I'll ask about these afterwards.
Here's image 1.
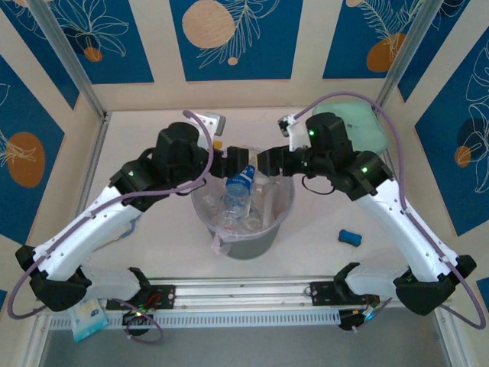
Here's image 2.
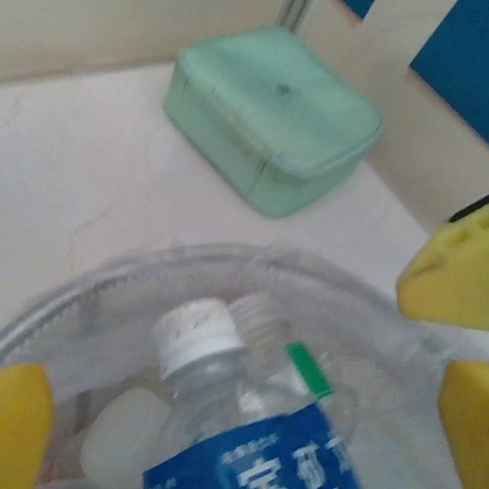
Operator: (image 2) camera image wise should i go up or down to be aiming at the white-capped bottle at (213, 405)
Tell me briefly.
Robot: Down from the camera's view.
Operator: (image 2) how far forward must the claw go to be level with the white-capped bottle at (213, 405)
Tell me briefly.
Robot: Estimated 4.1 cm.
